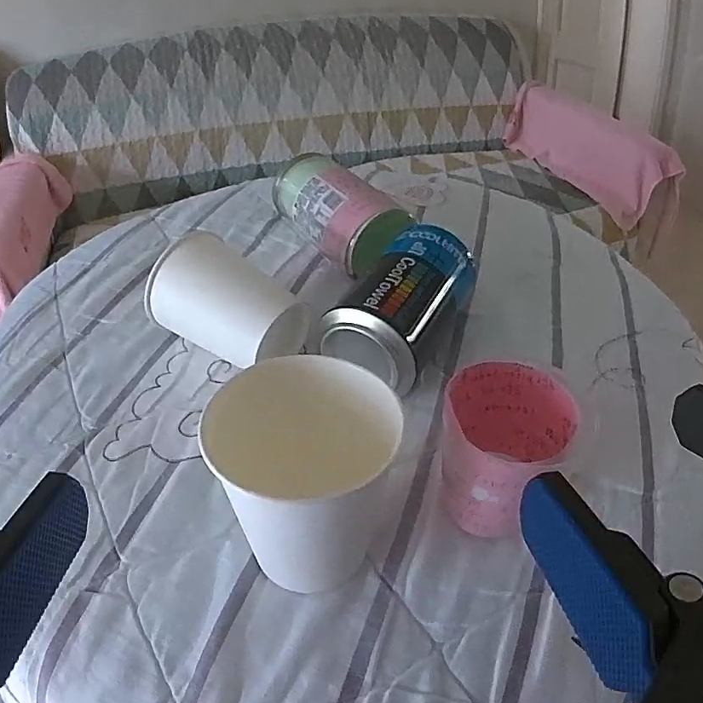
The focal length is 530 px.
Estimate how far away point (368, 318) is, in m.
0.27
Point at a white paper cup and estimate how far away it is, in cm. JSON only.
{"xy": [205, 292], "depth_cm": 30.6}
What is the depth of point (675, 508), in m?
0.22
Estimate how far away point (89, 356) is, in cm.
34.5
